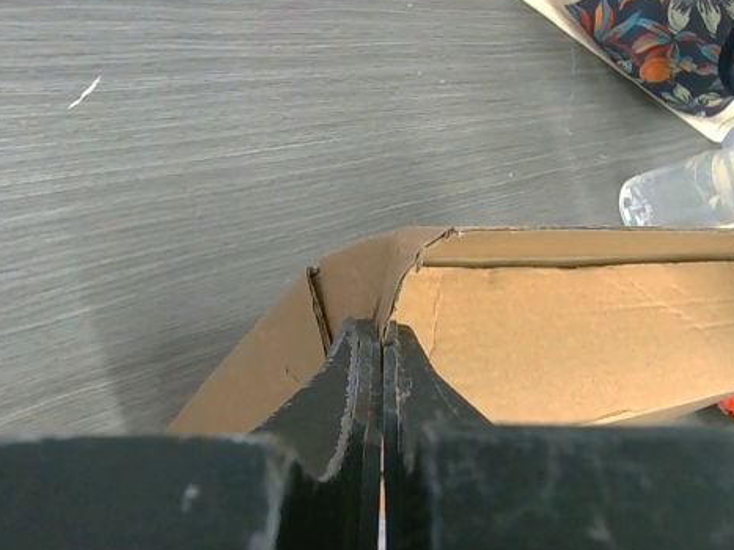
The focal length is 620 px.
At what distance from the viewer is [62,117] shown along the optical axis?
315 mm

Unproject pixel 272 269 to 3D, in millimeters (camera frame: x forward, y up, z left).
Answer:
(360, 3, 54)

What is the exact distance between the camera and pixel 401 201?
421 millimetres

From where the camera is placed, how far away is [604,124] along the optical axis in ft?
1.882

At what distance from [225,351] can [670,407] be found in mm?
218

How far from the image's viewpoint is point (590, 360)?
0.728ft

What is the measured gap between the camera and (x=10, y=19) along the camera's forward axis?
1.024ft

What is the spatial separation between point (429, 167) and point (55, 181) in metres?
0.242

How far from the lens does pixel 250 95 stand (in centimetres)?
37.6

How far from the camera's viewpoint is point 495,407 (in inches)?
7.64

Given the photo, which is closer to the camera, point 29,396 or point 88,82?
point 29,396

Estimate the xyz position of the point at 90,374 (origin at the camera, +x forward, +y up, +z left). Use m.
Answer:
(0.298, -0.047, 0.131)

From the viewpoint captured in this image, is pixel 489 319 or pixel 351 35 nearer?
pixel 489 319

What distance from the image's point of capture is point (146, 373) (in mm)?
312

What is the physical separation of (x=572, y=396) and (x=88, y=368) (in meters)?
0.221

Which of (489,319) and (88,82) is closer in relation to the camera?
(489,319)

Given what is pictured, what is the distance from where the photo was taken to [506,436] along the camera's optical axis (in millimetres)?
34

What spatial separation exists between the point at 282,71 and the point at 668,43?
14.39 inches

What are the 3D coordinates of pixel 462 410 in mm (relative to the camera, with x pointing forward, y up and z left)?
(90, -20, -14)

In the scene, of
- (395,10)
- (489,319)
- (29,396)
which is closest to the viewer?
(489,319)

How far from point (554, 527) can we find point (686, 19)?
598mm

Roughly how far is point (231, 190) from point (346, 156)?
8.5cm

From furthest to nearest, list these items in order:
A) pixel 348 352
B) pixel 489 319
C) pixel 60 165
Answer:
pixel 60 165, pixel 489 319, pixel 348 352
